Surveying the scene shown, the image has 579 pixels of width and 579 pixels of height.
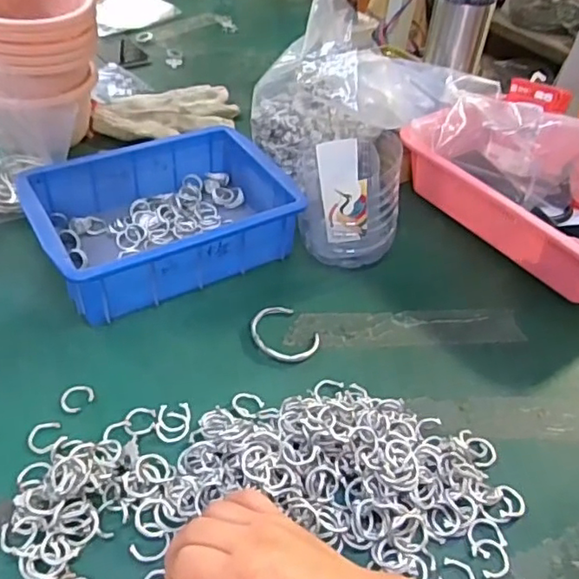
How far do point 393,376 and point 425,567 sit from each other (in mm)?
164

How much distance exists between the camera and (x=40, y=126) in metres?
0.597

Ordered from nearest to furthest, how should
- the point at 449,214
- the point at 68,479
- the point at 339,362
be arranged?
the point at 68,479 → the point at 339,362 → the point at 449,214

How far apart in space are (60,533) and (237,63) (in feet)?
2.595

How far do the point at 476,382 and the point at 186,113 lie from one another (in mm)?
514

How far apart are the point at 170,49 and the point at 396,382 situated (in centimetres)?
69.5

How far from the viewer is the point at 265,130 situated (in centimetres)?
67.4

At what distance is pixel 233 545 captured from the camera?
31.3 cm

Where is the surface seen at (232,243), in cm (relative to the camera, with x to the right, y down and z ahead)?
(-5.4, -4.4, 56.0)

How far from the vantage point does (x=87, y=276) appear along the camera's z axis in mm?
486

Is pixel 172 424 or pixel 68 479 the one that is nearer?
pixel 68 479

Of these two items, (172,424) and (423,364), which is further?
(423,364)

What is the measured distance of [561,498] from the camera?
44.6cm

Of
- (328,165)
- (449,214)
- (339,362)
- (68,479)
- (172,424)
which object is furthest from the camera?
(449,214)

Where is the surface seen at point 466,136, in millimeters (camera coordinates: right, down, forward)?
(218, -188, 717)

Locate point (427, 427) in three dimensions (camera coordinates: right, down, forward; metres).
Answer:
(0.112, 0.112, 0.474)

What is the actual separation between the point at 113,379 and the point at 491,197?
1.346 ft

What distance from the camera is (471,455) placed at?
0.455 meters

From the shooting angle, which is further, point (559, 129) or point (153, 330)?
point (559, 129)

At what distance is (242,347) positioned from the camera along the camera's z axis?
52.6 centimetres

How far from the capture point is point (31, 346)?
1.688 ft

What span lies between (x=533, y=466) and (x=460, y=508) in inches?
3.27

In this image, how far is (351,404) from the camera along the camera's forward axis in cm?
45.7
